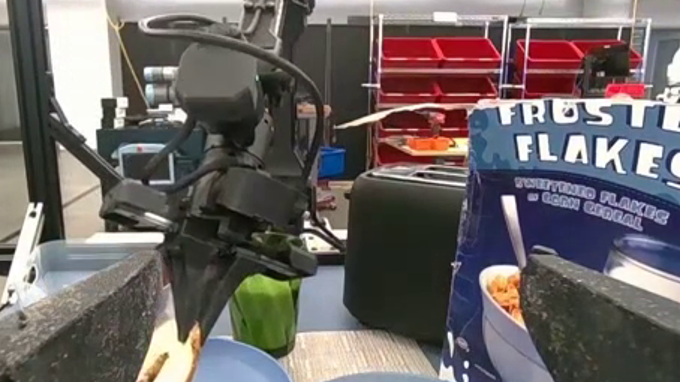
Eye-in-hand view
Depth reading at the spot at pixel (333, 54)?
about 11.5 feet
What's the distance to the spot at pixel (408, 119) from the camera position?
about 11.3 feet
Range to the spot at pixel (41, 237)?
about 2.1 feet
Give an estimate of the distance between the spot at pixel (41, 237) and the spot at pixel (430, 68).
about 10.4 feet
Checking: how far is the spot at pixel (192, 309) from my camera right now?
about 1.2 feet
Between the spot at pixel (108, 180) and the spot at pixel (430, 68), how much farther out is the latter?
about 9.2 feet
